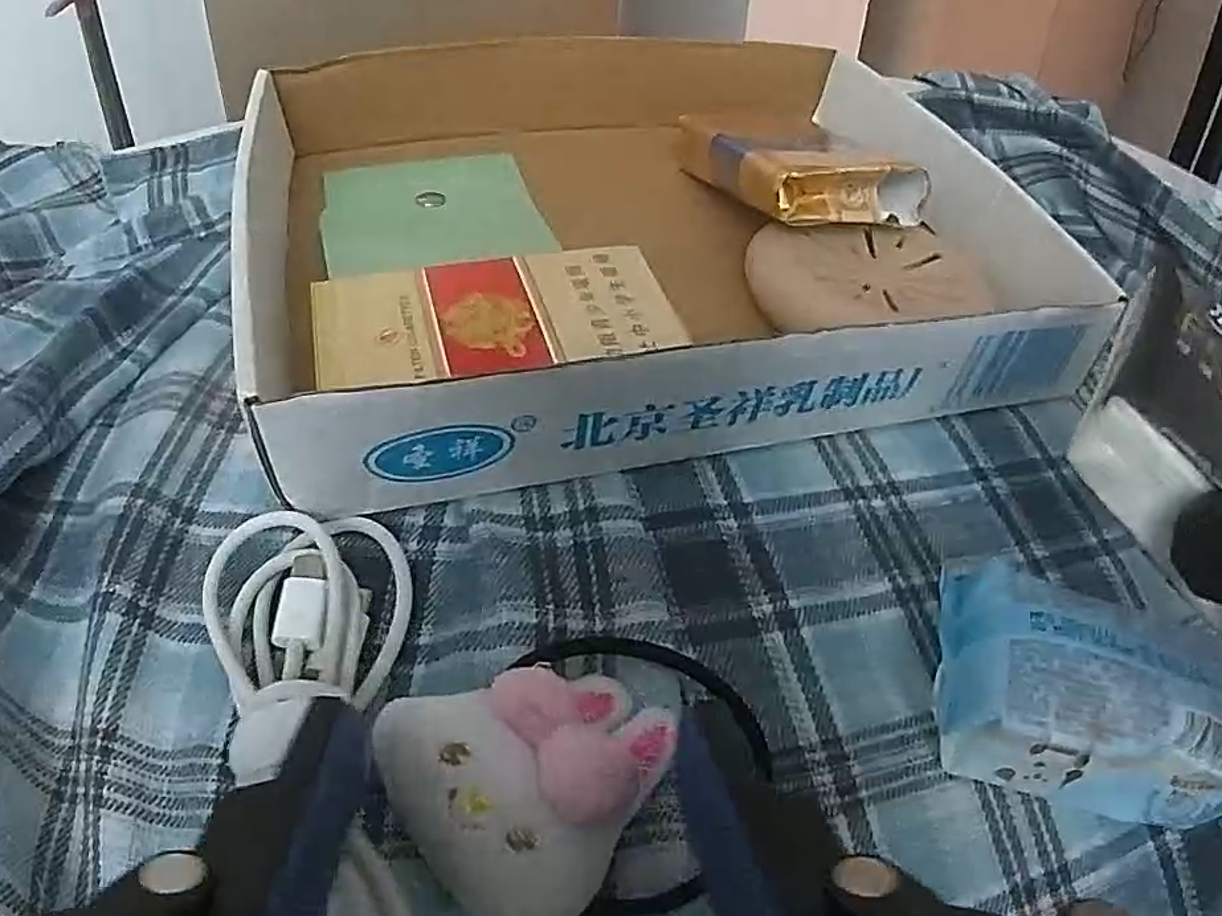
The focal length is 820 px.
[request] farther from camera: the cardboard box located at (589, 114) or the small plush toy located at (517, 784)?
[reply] the cardboard box
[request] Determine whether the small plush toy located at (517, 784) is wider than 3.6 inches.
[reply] no
